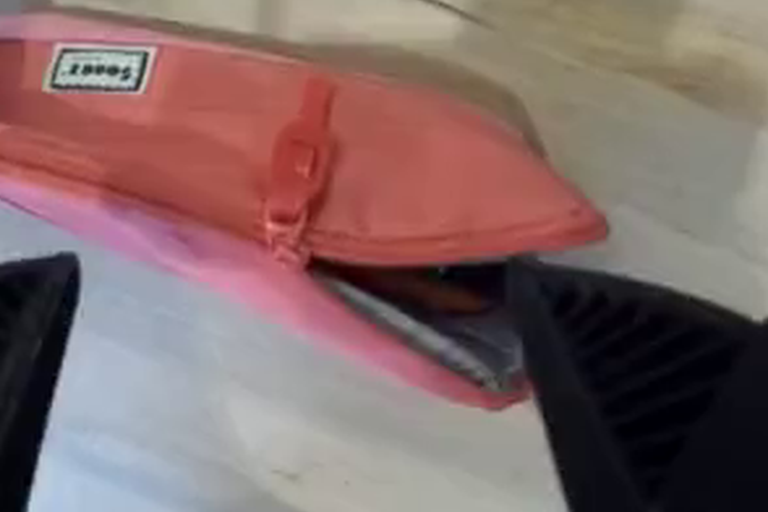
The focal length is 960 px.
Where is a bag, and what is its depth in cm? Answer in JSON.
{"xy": [309, 184], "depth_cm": 28.4}
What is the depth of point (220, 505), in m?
0.425
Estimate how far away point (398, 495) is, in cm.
40.7
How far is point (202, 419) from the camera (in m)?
0.413
